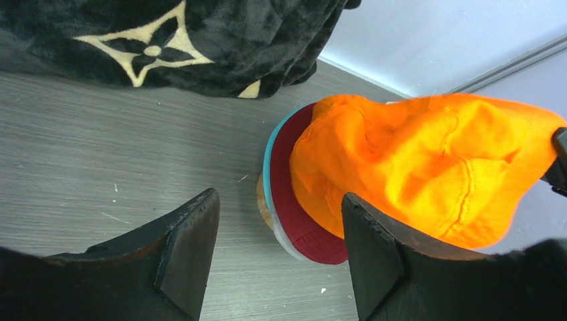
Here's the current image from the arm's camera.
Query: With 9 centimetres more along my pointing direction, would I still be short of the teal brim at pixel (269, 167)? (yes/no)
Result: Yes
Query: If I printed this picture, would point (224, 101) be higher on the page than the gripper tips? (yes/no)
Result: Yes
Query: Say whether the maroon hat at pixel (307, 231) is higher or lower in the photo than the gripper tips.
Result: Lower
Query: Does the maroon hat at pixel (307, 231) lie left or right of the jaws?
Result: Right
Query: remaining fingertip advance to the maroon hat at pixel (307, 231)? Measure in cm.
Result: 9.0 centimetres
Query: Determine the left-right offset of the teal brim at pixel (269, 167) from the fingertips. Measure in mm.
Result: Left by 16 millimetres
